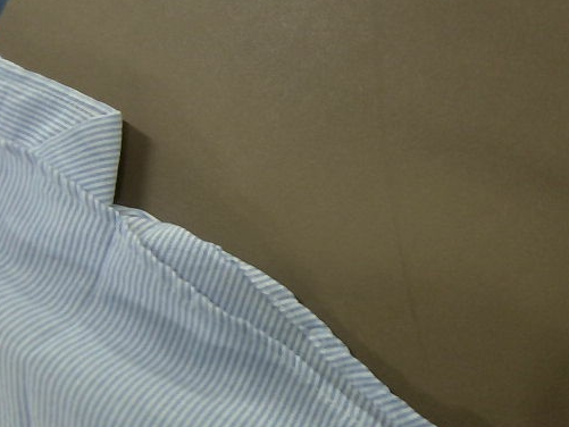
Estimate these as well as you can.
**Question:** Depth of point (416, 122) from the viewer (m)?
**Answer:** 0.168

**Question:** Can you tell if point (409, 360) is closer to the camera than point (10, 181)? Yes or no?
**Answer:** yes

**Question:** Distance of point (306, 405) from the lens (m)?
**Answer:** 0.159

